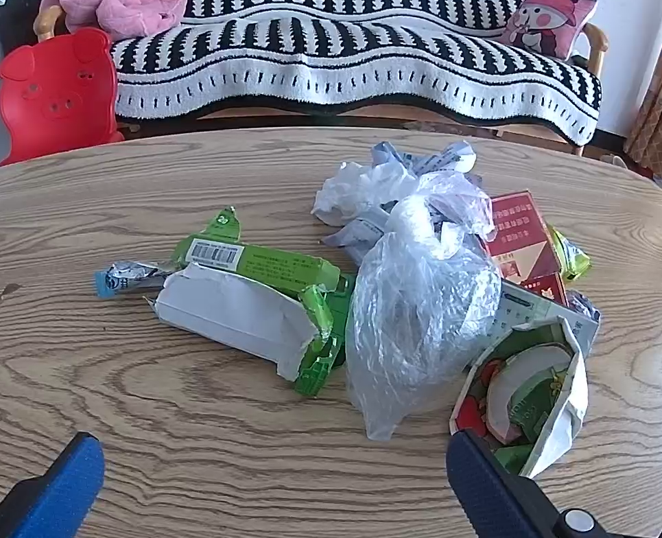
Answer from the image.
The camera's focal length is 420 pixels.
the surface at column 235, row 151 depth estimate: 45.9 centimetres
the surface at column 155, row 219 depth estimate: 35.2 centimetres
the surface at column 352, row 302 depth estimate: 22.0 centimetres
the surface at column 44, row 353 depth estimate: 23.4 centimetres
the surface at column 370, row 82 depth estimate: 98.6 centimetres
the surface at column 301, row 36 depth estimate: 95.3 centimetres
the surface at column 379, row 361 distance from the surface at column 235, row 151: 33.6 centimetres
